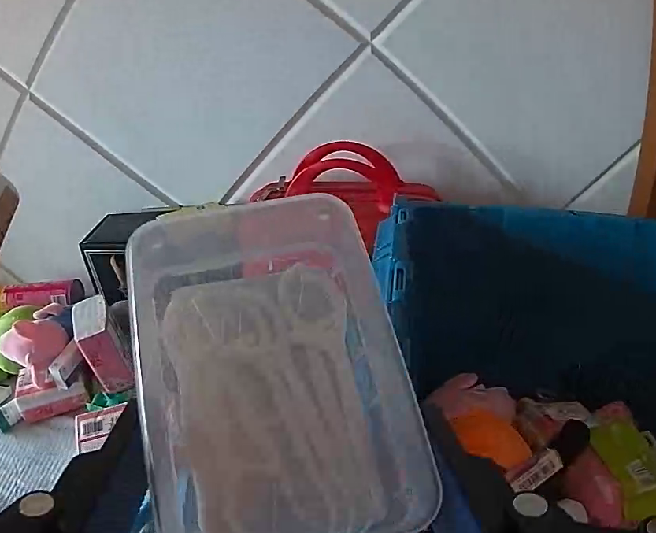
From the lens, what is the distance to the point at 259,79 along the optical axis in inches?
27.51

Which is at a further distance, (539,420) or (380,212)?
(380,212)

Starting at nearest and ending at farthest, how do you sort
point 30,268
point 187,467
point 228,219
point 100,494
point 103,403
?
1. point 100,494
2. point 187,467
3. point 228,219
4. point 103,403
5. point 30,268

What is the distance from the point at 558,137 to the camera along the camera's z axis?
0.705 metres

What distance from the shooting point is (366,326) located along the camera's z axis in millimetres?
109

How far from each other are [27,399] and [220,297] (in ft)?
2.245

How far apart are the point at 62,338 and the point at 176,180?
1.078ft

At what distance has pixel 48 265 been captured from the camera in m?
0.921

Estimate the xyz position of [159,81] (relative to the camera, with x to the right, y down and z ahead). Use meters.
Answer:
(-0.264, -0.300, 0.706)

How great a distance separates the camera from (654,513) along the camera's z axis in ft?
1.090

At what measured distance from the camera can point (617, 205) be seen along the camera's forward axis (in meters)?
0.751

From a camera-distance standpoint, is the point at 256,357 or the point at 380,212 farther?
the point at 380,212

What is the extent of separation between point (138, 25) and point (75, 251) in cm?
48.1

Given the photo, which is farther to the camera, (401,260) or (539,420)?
(539,420)

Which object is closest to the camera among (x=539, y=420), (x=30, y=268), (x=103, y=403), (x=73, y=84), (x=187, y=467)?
(x=187, y=467)

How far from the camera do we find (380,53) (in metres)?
0.665

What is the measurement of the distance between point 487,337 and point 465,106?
0.353 metres

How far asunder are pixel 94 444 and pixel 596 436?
59.9 centimetres

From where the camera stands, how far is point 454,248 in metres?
0.524

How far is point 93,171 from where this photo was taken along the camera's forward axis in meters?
0.797

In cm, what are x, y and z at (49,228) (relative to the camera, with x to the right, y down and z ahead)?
(-56.3, -8.2, 86.9)

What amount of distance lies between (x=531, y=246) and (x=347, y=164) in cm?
25.9

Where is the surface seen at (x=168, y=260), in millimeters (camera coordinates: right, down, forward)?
(-40, -2, 117)
